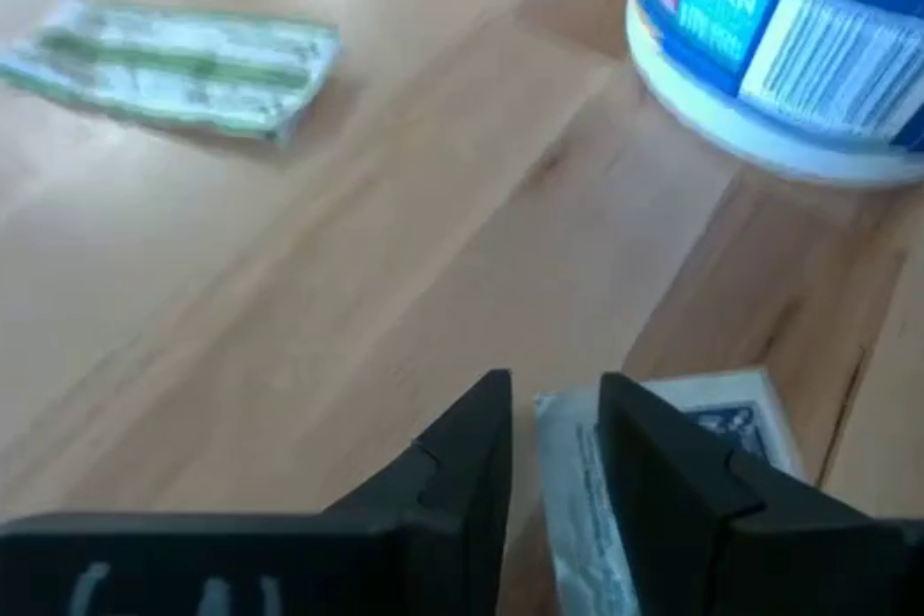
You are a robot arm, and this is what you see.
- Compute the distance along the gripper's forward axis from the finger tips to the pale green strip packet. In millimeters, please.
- 79 mm.
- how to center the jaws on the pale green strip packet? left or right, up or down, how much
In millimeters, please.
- I'd say 109 mm to the left and 65 mm up.
